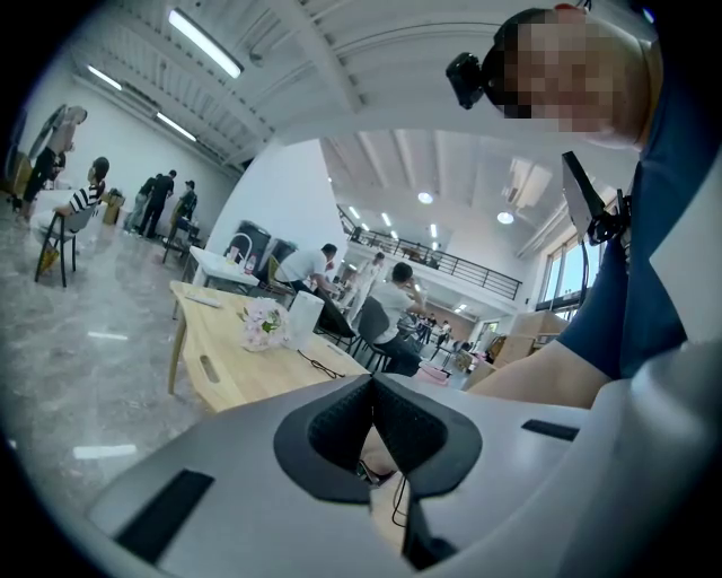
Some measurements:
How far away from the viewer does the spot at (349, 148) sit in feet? 15.4
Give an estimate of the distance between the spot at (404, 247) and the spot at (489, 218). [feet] 10.9
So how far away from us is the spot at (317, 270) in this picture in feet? 6.3
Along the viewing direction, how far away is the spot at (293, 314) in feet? 2.4
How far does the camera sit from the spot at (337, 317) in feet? 4.7
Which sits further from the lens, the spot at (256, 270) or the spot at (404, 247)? spot at (404, 247)
